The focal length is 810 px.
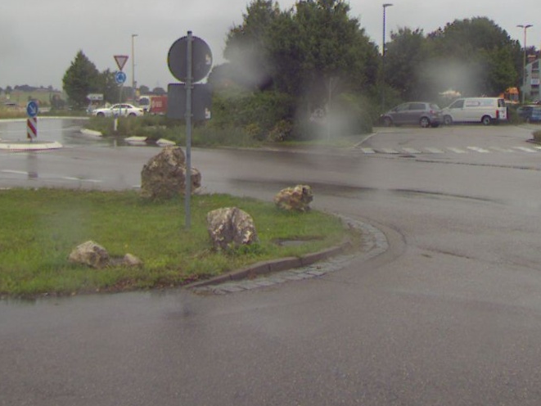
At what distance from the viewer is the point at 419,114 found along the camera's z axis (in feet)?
169

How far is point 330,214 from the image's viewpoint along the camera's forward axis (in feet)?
35.4

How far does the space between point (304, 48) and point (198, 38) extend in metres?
23.2

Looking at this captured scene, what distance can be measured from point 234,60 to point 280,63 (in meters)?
5.67

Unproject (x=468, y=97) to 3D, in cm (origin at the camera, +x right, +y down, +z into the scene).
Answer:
(1447, -750, 5989)

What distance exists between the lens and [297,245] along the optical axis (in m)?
8.15

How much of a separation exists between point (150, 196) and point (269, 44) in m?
21.1

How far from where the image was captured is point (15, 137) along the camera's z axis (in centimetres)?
2968

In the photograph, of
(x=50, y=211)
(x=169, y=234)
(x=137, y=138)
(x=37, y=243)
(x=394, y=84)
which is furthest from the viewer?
(x=394, y=84)

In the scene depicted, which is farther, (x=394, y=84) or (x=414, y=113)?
(x=394, y=84)

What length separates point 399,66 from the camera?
2346 inches

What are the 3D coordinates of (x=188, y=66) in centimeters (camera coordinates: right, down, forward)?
(-106, -170, 1033)

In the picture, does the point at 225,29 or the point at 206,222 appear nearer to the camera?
the point at 206,222

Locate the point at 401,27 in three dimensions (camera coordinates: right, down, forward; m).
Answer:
(9.82, -12.68, 60.23)

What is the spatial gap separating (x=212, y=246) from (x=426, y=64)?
5389cm

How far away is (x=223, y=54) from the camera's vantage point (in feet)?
132

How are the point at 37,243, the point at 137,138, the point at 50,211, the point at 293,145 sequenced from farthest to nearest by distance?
the point at 137,138 > the point at 293,145 > the point at 50,211 > the point at 37,243

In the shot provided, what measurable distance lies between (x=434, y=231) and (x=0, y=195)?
8.13 m

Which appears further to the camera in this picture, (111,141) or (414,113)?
(414,113)

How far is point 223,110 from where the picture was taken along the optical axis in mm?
38789

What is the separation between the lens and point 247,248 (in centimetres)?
811

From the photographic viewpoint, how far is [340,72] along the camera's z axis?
3446 cm

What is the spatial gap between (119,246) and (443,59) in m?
55.0
